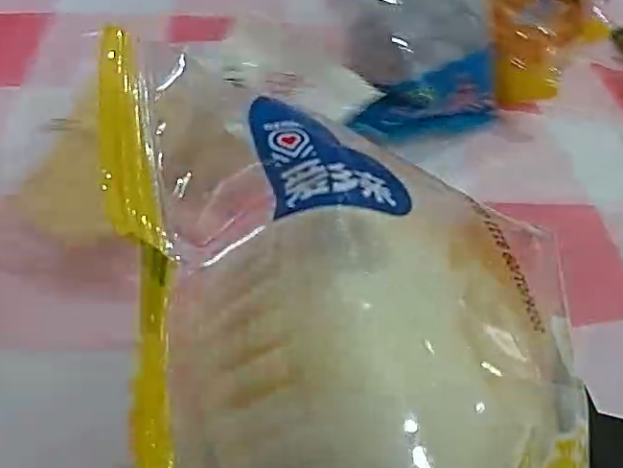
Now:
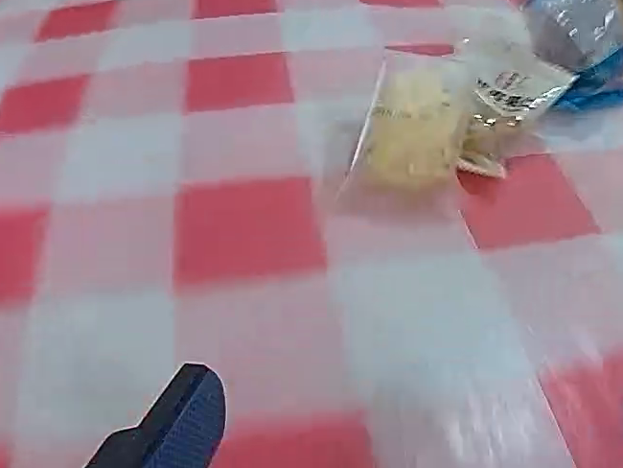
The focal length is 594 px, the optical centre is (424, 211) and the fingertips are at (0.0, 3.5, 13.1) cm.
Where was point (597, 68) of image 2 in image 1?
[421, 82]
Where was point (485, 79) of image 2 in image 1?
[245, 80]
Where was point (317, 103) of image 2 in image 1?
[46, 89]
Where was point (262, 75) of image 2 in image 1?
[8, 43]
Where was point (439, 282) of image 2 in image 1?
[65, 387]
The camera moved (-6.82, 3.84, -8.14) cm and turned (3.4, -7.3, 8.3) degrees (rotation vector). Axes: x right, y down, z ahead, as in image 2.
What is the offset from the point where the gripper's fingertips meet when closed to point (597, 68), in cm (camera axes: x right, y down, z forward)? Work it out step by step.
In image 1: (421, 82)
Lens distortion: too large to triangulate
Estimated depth ≈ 28.2 cm
Right of the camera ≈ 8.6 cm
Down from the camera ≈ -7.1 cm
Offset = (right, down, depth) - fingertips = (8.6, -7.1, 28.2) - (0.0, 3.5, 13.1) = (8.6, -10.6, 15.1) cm
Between the fingers? no
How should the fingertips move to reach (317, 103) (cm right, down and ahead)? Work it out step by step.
In image 1: (46, 89)
Lens distortion: too large to triangulate
Estimated depth ≈ 28.4 cm
Right of the camera ≈ -5.2 cm
Down from the camera ≈ -5.3 cm
Offset = (right, down, depth) - fingertips = (-5.2, -5.3, 28.4) - (0.0, 3.5, 13.1) = (-5.2, -8.8, 15.3) cm
Between the fingers? no
